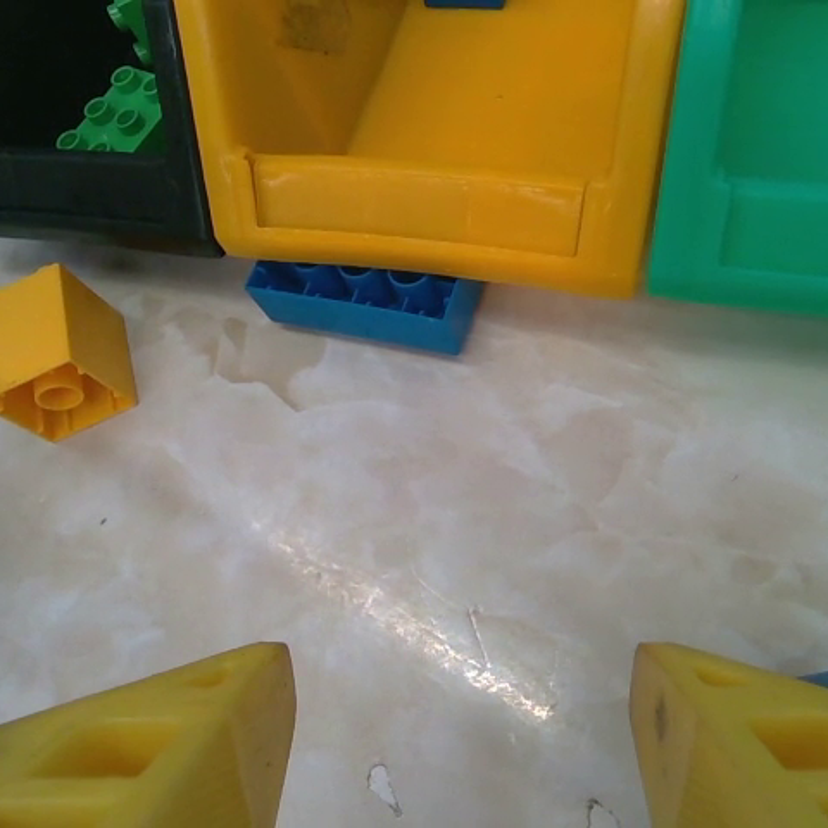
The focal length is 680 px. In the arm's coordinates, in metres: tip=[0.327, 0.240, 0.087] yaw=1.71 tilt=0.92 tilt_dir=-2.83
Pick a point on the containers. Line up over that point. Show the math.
Containers: pixel (423, 199)
Where the gripper would land: (531, 707)
Gap right in the picture ≈ -0.016 m
Gap up in the picture ≈ 0.118 m
Picture right, in the arm's axes = (cos(yaw), sin(yaw)) = (cos(1.71), sin(1.71)) = (-0.139, 0.990)
Picture up, in the arm's axes = (-sin(yaw), cos(yaw)) = (-0.990, -0.139)
Move = gap right × picture right + gap up × picture up = -0.016 × (-0.139, 0.990) + 0.118 × (-0.990, -0.139) = (-0.115, -0.032) m
Target = tip + move = (0.327, 0.240) + (-0.115, -0.032) = (0.212, 0.208) m
Distance to move = √((-0.115)² + (-0.032)²) = 0.119 m
Lined up already (within 0.02 m)? 0.119 ≥ 0.02, so no
